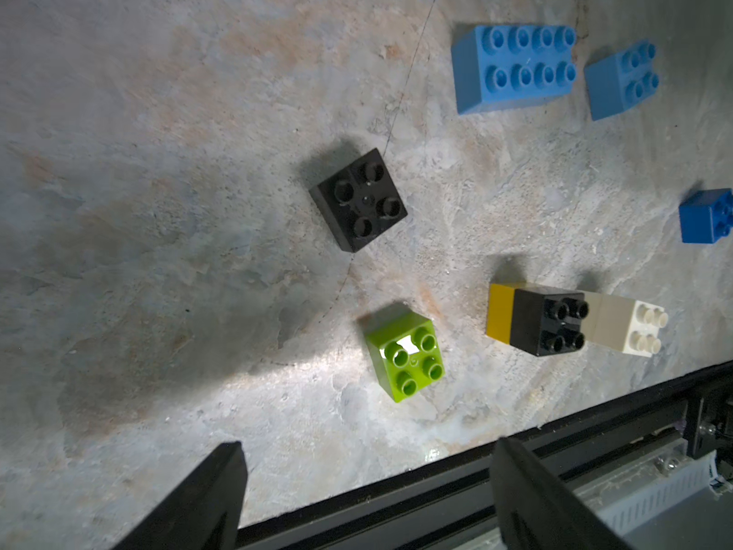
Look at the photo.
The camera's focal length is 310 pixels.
(1) If a robot mixed up left and right and fetched what it thought was the left one of the lime brick at (402, 344) and the long blue brick at (515, 67) in this image, which would it bring, the long blue brick at (515, 67) or the lime brick at (402, 344)?
Solution: the long blue brick
(2) If this image were displayed normally, would the long blue brick at (515, 67) show up on the right or left half?
Solution: right
